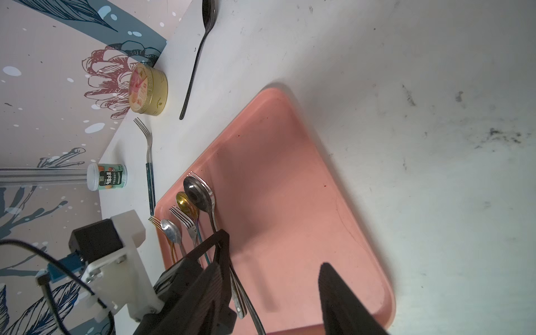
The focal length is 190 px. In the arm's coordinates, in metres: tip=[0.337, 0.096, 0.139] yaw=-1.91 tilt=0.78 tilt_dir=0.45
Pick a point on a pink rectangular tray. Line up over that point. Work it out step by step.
Pink rectangular tray: pixel (283, 213)
Where the gripper would land: (338, 223)
Gap right in the image ≈ -0.068 m
Gap up in the image ≈ 0.003 m
Image right, in the arm's axes = (cos(yaw), sin(yaw)) = (cos(-1.91), sin(-1.91)) = (-0.333, -0.943)
Image up, in the arm's axes = (-sin(yaw), cos(yaw)) = (0.943, -0.333)
Move = gap right × image right + gap up × image up = -0.068 × (-0.333, -0.943) + 0.003 × (0.943, -0.333) = (0.025, 0.063) m
Target = tip + move = (0.337, 0.096) + (0.025, 0.063) = (0.362, 0.159) m
Distance to move = √(0.025² + 0.063²) = 0.068 m
Lined up before moving (within 0.02 m)? 0.068 ≥ 0.02, so no
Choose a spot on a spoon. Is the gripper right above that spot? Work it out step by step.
Spoon: pixel (207, 22)
Where the gripper would land: (338, 223)
Gap right in the image ≈ -0.211 m
Gap up in the image ≈ 0.292 m
Image right, in the arm's axes = (cos(yaw), sin(yaw)) = (cos(-1.91), sin(-1.91)) = (-0.333, -0.943)
Image up, in the arm's axes = (-sin(yaw), cos(yaw)) = (0.943, -0.333)
Move = gap right × image right + gap up × image up = -0.211 × (-0.333, -0.943) + 0.292 × (0.943, -0.333) = (0.346, 0.102) m
Target = tip + move = (0.337, 0.096) + (0.346, 0.102) = (0.683, 0.198) m
Distance to move = √(0.346² + 0.102²) = 0.361 m
Lined up (within 0.02 m)? 0.361 ≥ 0.02, so no
